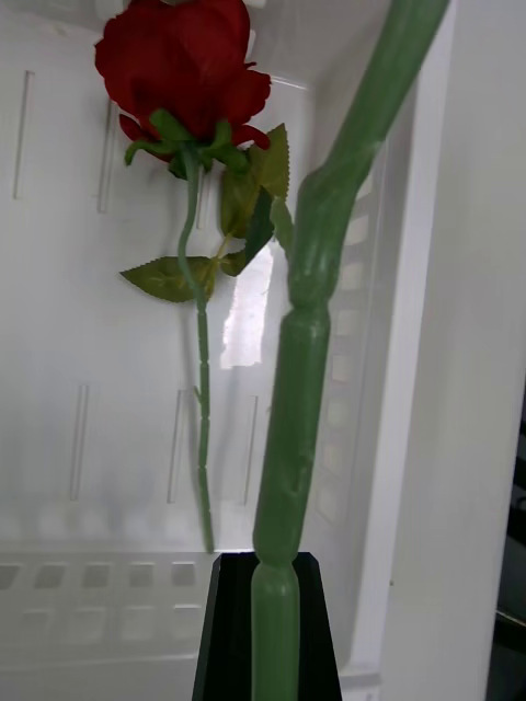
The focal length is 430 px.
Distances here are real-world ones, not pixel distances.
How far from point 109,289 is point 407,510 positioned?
268mm

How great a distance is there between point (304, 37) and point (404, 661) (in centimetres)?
44.5

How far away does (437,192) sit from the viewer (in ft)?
1.06

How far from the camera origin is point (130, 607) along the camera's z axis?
22.8 cm

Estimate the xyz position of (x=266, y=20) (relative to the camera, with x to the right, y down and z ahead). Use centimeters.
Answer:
(0.5, -18.3, 23.5)

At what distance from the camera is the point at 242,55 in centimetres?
21.1

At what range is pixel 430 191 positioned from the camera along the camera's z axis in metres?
0.20

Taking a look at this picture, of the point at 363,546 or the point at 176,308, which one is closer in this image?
the point at 363,546

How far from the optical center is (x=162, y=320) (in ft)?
0.88

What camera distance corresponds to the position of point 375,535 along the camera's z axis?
0.658 feet

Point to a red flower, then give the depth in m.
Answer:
[182, 66], 0.196 m

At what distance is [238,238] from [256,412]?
11.4cm

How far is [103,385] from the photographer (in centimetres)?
26.3

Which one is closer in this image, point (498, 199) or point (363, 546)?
point (363, 546)

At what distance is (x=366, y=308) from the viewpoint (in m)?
0.22

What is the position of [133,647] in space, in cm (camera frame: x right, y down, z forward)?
(-5.9, 13.9, 20.1)

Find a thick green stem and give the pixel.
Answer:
(301,360)
